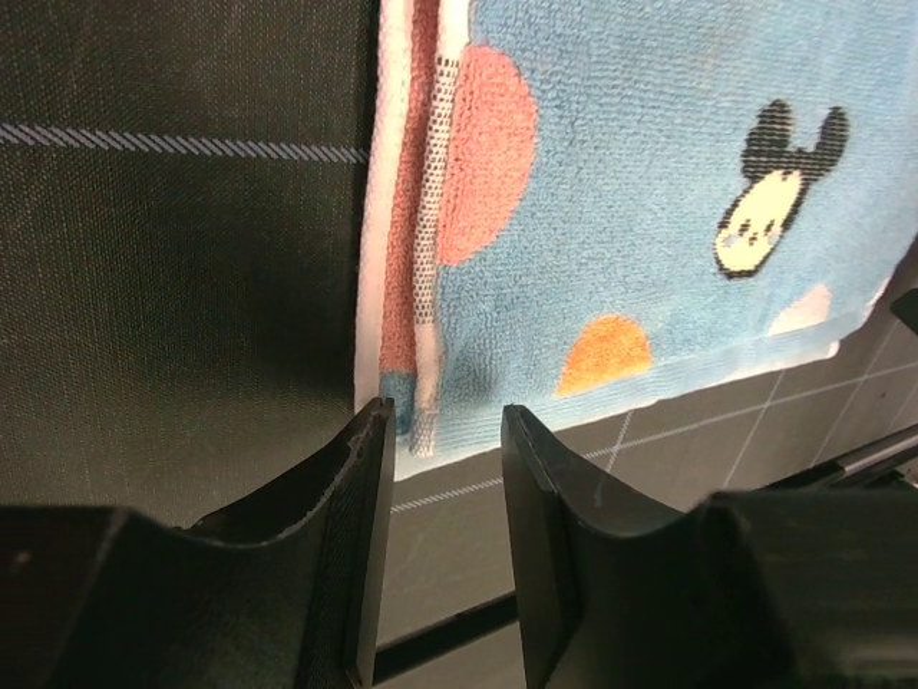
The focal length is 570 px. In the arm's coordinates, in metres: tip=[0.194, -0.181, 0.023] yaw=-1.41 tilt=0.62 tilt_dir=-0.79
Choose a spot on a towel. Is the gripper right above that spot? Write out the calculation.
Towel: pixel (651, 201)
Spot straight below the gripper: (436, 404)
Error right in the picture ≈ 0.069 m
Error up in the picture ≈ 0.048 m
Picture right, in the arm's axes = (cos(yaw), sin(yaw)) = (cos(-1.41), sin(-1.41)) = (0.160, -0.987)
Picture up, in the arm's axes = (-sin(yaw), cos(yaw)) = (0.987, 0.160)
Move = error right × picture right + error up × picture up = 0.069 × (0.160, -0.987) + 0.048 × (0.987, 0.160) = (0.058, -0.060) m
Goal = tip + move = (0.194, -0.181) + (0.058, -0.060) = (0.252, -0.241) m
Distance to move = √(0.058² + (-0.060)²) = 0.083 m
Lined up (within 0.02 m)? 0.083 ≥ 0.02, so no
